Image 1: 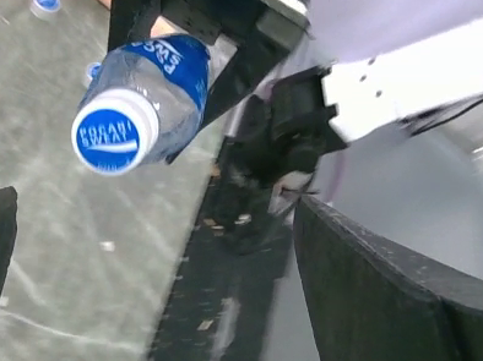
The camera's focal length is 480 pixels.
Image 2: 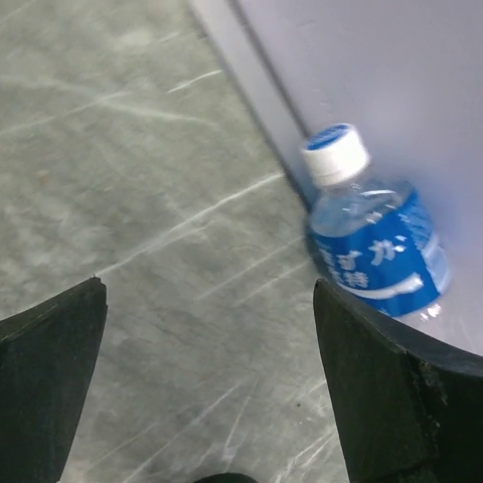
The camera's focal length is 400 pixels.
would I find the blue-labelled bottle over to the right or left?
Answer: Right
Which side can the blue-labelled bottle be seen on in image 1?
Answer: Left
